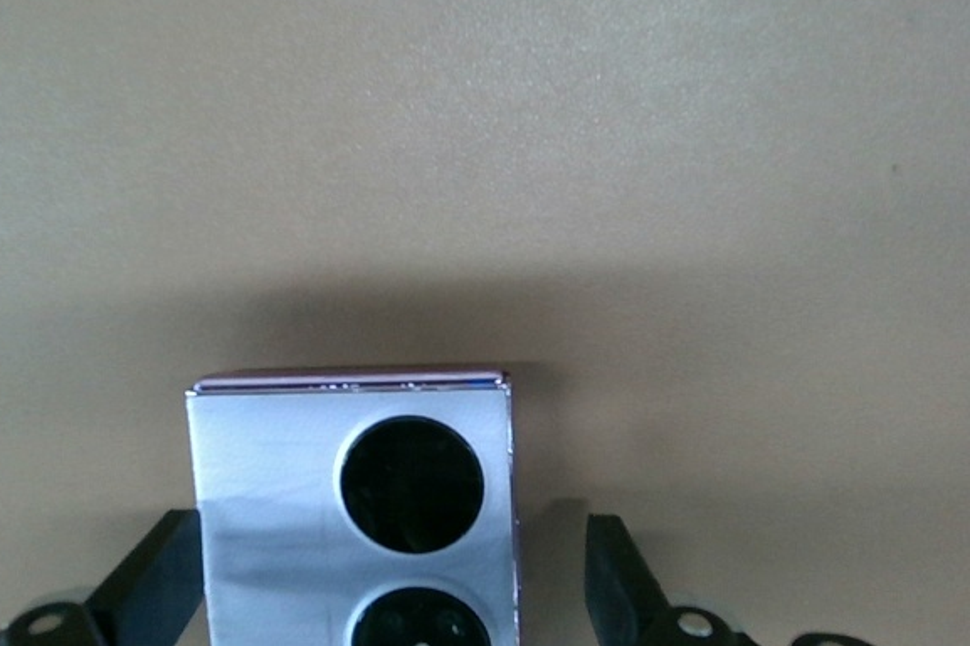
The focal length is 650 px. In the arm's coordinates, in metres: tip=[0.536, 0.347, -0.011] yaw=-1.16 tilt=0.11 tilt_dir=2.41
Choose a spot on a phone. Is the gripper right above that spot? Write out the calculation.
Phone: at (355, 492)
Going straight down, the gripper lands at: (396, 528)
Gap right in the image: about -0.005 m
Gap up in the image: about 0.019 m
Image right, in the arm's axes = (cos(yaw), sin(yaw)) = (cos(-1.16), sin(-1.16)) = (0.399, -0.917)
Image up, in the arm's axes = (-sin(yaw), cos(yaw)) = (0.917, 0.399)
Move = gap right * image right + gap up * image up = -0.005 * (0.399, -0.917) + 0.019 * (0.917, 0.399) = (0.015, 0.012) m
Goal = tip + move = (0.536, 0.347) + (0.015, 0.012) = (0.551, 0.359) m
Length of the move = sqrt(0.015^2 + 0.012^2) = 0.019 m
Lined up (within 0.02 m)? 0.019 < 0.02, so yes
